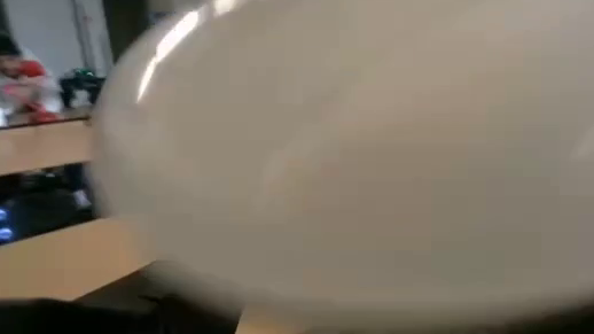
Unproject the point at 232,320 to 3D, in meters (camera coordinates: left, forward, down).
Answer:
(0.015, 0.087, 0.036)

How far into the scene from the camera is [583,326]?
0.06 meters

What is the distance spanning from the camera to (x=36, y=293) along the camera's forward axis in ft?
2.48

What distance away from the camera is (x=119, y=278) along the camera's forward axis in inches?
31.84

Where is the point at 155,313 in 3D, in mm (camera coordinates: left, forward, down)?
(22, 58, 22)

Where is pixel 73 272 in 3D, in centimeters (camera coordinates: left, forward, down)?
(48.3, 83.8, 22.9)

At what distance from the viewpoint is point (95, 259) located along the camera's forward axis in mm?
883

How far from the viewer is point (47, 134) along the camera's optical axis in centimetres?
219.9

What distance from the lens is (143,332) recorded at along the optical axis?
0.06 metres

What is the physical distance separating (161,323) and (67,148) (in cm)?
217.7

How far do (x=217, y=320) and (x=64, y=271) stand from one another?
0.93 metres

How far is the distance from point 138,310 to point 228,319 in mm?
32

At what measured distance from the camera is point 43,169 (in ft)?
5.47

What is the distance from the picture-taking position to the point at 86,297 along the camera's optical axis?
756 mm

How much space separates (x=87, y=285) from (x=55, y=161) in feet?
3.93

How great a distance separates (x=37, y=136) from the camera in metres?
2.17
